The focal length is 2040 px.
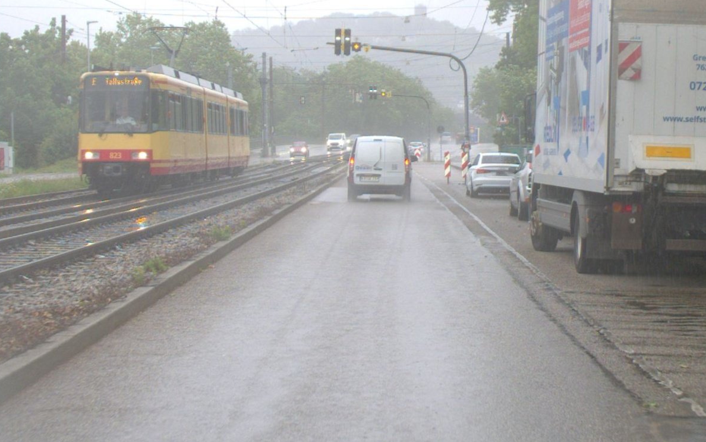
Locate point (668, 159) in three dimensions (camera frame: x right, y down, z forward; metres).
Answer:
(3.44, -0.66, 22.11)

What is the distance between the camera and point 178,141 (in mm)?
58120

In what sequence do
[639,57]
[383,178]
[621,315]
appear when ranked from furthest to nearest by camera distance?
[383,178] > [639,57] > [621,315]

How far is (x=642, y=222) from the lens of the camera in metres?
22.5

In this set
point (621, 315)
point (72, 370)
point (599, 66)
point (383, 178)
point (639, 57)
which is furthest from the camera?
point (383, 178)

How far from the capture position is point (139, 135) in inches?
2264

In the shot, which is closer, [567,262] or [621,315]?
[621,315]

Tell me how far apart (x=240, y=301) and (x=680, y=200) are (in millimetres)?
5404

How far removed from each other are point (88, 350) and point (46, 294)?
4695 millimetres

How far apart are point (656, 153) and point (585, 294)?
5.65ft

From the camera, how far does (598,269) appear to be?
24792 mm

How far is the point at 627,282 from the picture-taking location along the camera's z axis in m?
23.6

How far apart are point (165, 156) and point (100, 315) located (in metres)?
41.4

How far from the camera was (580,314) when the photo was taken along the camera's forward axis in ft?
62.2

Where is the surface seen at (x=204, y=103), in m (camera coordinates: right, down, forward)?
(-4.66, -3.66, 63.96)

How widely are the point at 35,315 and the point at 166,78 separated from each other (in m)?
41.0

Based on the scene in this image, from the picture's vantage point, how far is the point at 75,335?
14.6 m

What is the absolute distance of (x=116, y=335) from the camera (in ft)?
51.2

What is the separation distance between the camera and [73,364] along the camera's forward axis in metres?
13.7

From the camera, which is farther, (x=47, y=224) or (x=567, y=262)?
(x=47, y=224)

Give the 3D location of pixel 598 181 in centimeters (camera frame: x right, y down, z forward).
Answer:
(294, -47, 2434)

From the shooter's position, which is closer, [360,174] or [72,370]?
[72,370]

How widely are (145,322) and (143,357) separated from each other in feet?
9.34
